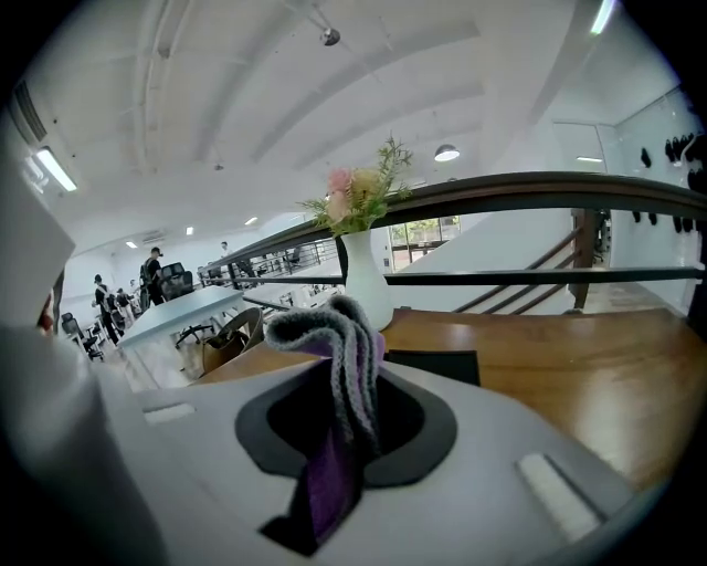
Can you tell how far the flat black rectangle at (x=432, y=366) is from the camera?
118 mm

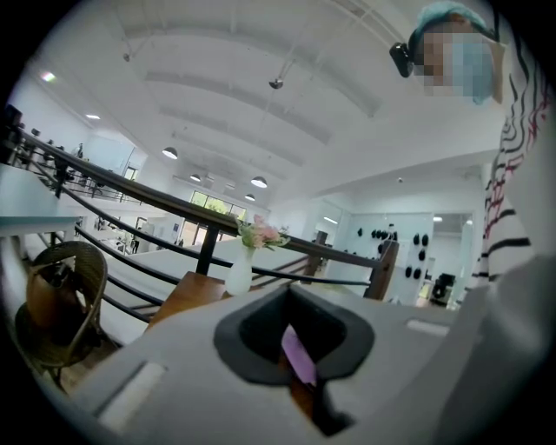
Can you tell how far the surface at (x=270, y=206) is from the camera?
6209 mm

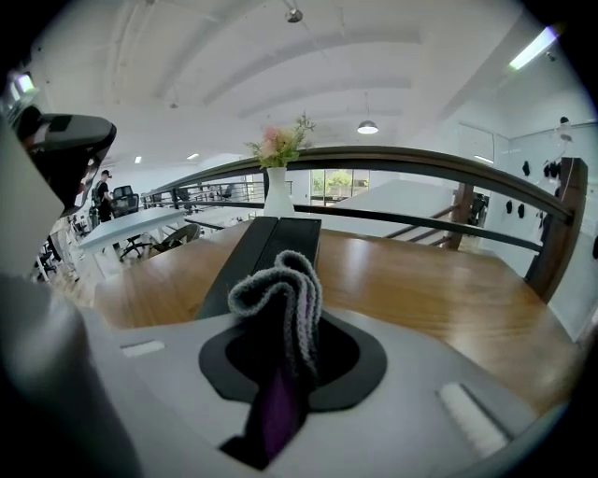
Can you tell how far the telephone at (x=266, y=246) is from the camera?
206 mm

